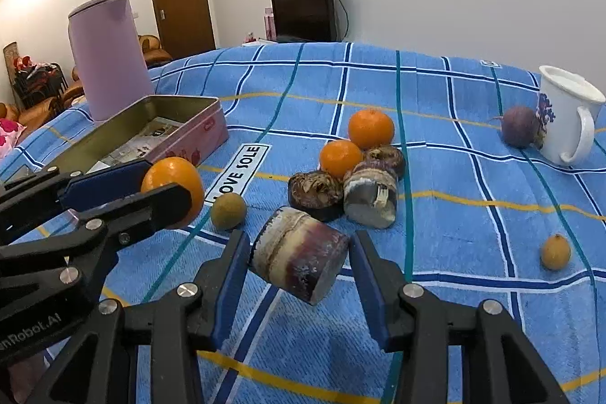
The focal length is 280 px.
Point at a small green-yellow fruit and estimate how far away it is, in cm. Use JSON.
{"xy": [230, 207], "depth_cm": 19.4}
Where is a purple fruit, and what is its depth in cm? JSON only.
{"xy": [519, 124], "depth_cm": 23.3}
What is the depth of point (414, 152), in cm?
25.8
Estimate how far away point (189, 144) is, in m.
0.259
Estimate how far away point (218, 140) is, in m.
0.300
